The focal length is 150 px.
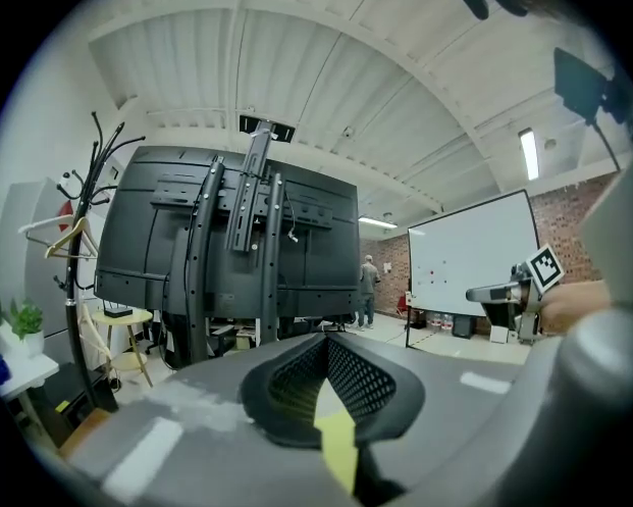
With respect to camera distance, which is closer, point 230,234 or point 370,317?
point 230,234

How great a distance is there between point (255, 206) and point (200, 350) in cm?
46.5

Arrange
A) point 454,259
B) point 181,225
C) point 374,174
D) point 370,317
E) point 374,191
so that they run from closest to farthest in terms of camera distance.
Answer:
point 181,225 → point 454,259 → point 374,174 → point 374,191 → point 370,317

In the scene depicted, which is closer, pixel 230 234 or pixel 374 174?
pixel 230 234

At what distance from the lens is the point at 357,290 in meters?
0.694

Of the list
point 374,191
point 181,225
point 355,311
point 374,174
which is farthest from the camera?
point 374,191

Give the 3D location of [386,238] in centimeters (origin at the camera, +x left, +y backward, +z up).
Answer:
(-209.3, -434.0, 45.8)

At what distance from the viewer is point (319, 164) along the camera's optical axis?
80.25 inches

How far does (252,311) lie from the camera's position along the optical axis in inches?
18.72

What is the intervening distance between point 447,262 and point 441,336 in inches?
86.12

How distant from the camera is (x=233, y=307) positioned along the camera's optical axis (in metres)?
0.454

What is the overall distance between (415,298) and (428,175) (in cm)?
214.8

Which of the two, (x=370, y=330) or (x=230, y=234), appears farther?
(x=370, y=330)

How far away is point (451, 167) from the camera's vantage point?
1.815m

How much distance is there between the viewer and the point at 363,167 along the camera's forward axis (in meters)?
2.157

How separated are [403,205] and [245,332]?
404.8cm

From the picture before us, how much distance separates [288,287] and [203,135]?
2.305 meters

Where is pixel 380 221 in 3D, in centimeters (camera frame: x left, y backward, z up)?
(-145.9, -331.8, 72.2)

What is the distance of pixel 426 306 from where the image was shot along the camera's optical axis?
4.098 feet

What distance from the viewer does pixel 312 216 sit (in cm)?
56.7

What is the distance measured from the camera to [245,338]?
1.990m

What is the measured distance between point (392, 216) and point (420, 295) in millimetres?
3007

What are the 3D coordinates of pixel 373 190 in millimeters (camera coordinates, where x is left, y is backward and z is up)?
(-1111, -2783, 1238)
